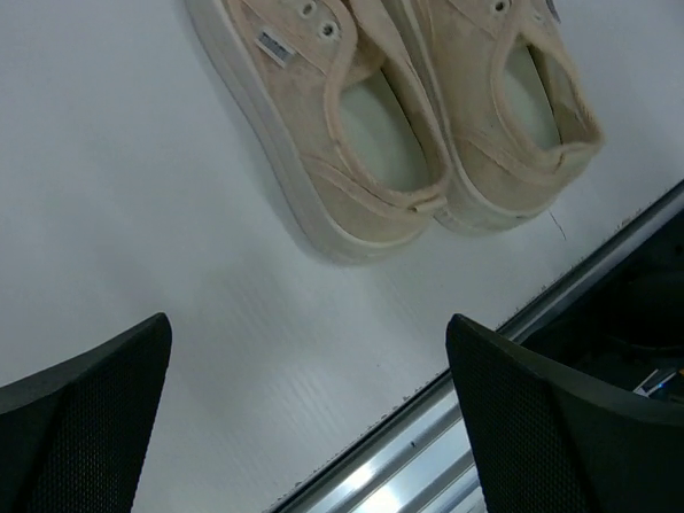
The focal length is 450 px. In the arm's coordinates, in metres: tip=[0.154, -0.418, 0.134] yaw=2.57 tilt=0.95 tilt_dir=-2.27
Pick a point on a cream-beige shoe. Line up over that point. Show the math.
Cream-beige shoe: at (318, 70)
Spot straight below the gripper: (273, 317)
Offset right in the image ~ 0.013 m
Offset up in the image ~ 0.113 m
Image right, in the arm's axes = (cos(yaw), sin(yaw)) = (cos(2.57), sin(2.57)) = (-0.841, 0.541)
Image up, in the arm's axes = (-sin(yaw), cos(yaw)) = (-0.541, -0.841)
Move = offset right * image right + offset up * image up = 0.013 * (-0.841, 0.541) + 0.113 * (-0.541, -0.841) = (-0.072, -0.088) m
Target = tip + move = (0.154, -0.418) + (-0.072, -0.088) = (0.082, -0.506) m
Length of the move = sqrt((-0.072)**2 + (-0.088)**2) = 0.114 m
Already lined up (within 0.02 m)? 0.114 >= 0.02, so no
